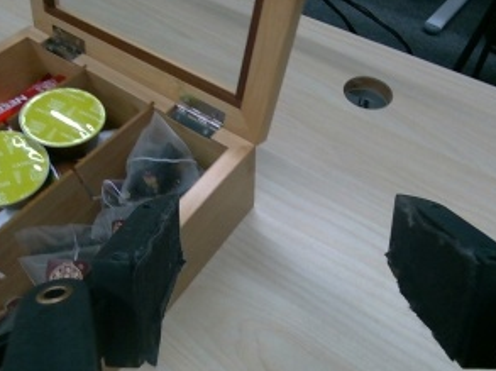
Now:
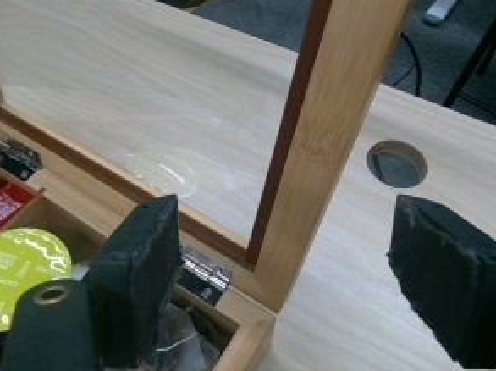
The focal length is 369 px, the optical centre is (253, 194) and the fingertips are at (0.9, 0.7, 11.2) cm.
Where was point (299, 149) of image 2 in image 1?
out of view
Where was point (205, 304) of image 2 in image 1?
[204, 138]
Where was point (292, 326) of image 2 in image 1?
[271, 195]
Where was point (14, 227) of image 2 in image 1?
[63, 87]
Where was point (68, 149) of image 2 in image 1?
[108, 35]
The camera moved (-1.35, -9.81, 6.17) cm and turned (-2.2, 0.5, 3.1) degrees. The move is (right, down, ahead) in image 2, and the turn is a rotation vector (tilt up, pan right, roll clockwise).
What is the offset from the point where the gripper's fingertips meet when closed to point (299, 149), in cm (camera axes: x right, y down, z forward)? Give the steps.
Same point in image 1: out of view, so can't triangulate
Estimated depth ≈ 12.3 cm
Right of the camera = (x - centre x) × depth / focal length = (299 - 253) × 12.3 / 369 = 1.5 cm
Down from the camera = (y - centre y) × depth / focal length = (149 - 194) × 12.3 / 369 = -1.5 cm
Offset = (right, down, depth) - fingertips = (1.5, -1.5, 12.3) - (0.9, 0.7, 11.2) = (0.6, -2.2, 1.1) cm
Between the fingers? no
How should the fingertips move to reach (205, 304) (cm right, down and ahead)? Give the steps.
Same point in image 1: (204, 138)
Lens distortion: small
Corrected for the turn = (204, 138) rotated by (2.2, -0.5, -3.1) degrees = (197, 126)
Disparity in y = 126 - 304 = -178 px
Pixels from centre = 126 - 194 = -68 px
Depth = (focal length × move down - pixels from centre × move ahead) / disparity = (369 × (-9.81) - (-68) × 6.17) / (-178) = (-3619.89 - (-419.56)) / (-178) = -3200.33 / (-178) = 18.0 cm
Right of the camera = (x - centre x) × depth / focal length = (205 - 253) × 18.0 / 369 = -2.3 cm
Down from the camera = (y - centre y) × depth / focal length = (304 - 194) × 18.0 / 369 = 5.4 cm
Offset = (right, down, depth) - fingertips = (-2.3, 5.4, 18.0) - (0.9, 0.7, 11.2) = (-3.2, 4.7, 6.8) cm
Between the fingers? no
